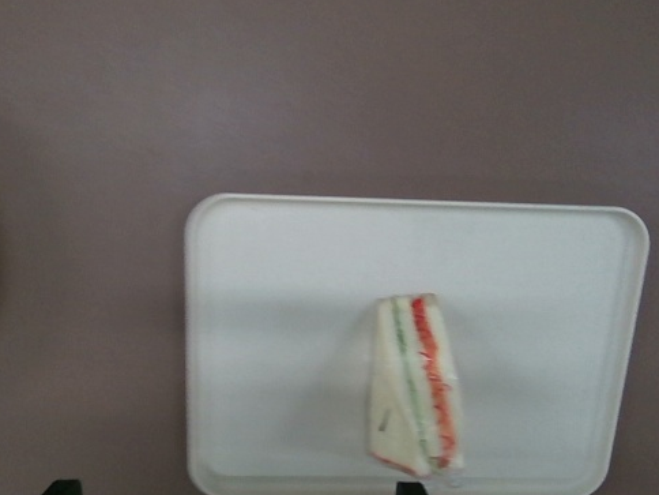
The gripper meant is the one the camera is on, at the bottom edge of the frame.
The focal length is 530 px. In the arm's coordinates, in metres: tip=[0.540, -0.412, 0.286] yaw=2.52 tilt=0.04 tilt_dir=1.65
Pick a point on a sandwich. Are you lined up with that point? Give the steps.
Sandwich: at (420, 383)
Where the gripper would land: (257, 313)
Error right in the picture ≈ 0.124 m
Error up in the picture ≈ -0.045 m
Picture right, in the arm's axes = (cos(yaw), sin(yaw)) = (cos(2.52), sin(2.52)) = (-0.813, 0.582)
Picture up, in the arm's axes = (-sin(yaw), cos(yaw)) = (-0.582, -0.813)
Move = error right × picture right + error up × picture up = 0.124 × (-0.813, 0.582) + (-0.045) × (-0.582, -0.813) = (-0.075, 0.109) m
Goal = tip + move = (0.540, -0.412) + (-0.075, 0.109) = (0.465, -0.303) m
Length of the move = √((-0.075)² + 0.109²) = 0.132 m
Lined up (within 0.02 m)? 0.132 ≥ 0.02, so no
